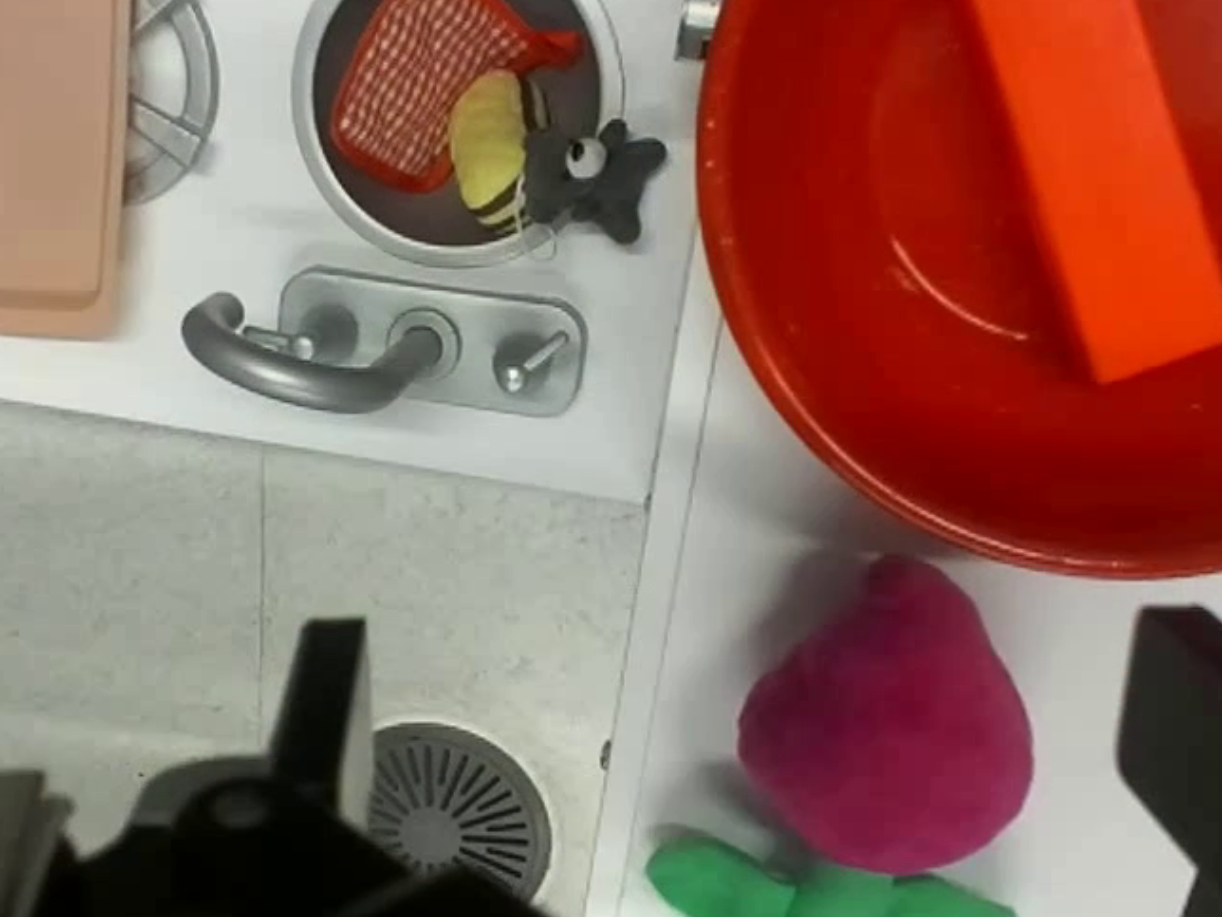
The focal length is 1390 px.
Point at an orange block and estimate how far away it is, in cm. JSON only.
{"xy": [1103, 141], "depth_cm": 27.2}
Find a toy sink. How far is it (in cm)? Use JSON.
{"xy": [458, 223], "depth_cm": 70.3}
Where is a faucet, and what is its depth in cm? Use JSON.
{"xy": [325, 376], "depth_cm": 56.8}
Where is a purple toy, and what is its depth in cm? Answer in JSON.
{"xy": [885, 718], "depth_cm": 29.1}
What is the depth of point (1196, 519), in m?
0.266
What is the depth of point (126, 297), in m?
0.734
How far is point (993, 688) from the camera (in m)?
0.294
